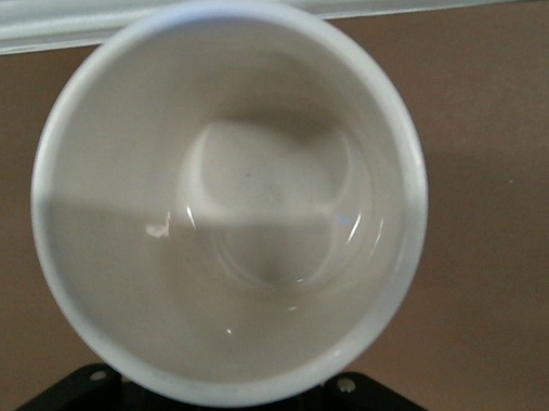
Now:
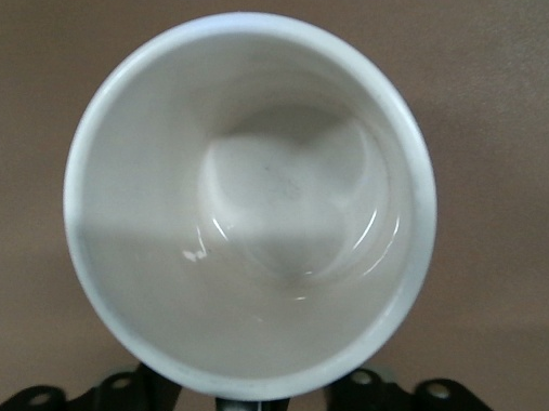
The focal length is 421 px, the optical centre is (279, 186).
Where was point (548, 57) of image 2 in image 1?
[479, 151]
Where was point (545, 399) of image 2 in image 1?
[449, 372]
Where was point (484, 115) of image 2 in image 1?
[434, 182]
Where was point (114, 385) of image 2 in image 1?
on the gripper
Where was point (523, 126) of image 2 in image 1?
[458, 193]
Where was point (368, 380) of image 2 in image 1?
on the gripper
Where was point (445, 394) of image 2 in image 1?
on the gripper
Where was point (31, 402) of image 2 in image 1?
on the gripper
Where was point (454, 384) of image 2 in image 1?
on the gripper
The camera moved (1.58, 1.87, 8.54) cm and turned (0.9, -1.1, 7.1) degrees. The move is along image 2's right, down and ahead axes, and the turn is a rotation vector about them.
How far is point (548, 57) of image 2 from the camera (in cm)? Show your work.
Match in image 1: (479, 151)
Lens distortion: small
With the camera's turn undone = (479, 151) rotated by (-0.9, 1.1, -7.1) degrees = (483, 132)
Disparity in y = 132 - 57 = 75 px
Pixels from centre = 132 - 186 = -54 px
Depth = (focal length * move down - pixels from centre * move ahead) / disparity = (421 * 1.87 - (-54) * 8.54) / 75 = (787.27 - (-461.16)) / 75 = 1248.43 / 75 = 16.6 cm
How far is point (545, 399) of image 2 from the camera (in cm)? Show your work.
Match in image 1: (449, 372)
Lens distortion: small
With the camera's turn undone = (449, 372) rotated by (-0.9, 1.1, -7.1) degrees = (482, 358)
Disparity in x = 482 - 545 = -63 px
Pixels from centre = 482 - 279 = 203 px
Depth = (focal length * move right - pixels from centre * move ahead) / disparity = (421 * 1.58 - 203 * 8.54) / (-63) = (665.18 - 1733.62) / (-63) = -1068.44 / (-63) = 17.0 cm
